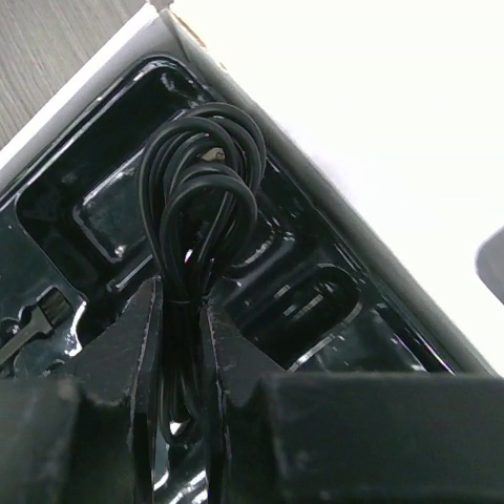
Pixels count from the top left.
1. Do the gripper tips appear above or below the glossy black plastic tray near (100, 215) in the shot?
below
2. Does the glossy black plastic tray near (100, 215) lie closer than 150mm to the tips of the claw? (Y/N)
Y
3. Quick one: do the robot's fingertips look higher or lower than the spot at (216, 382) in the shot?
higher
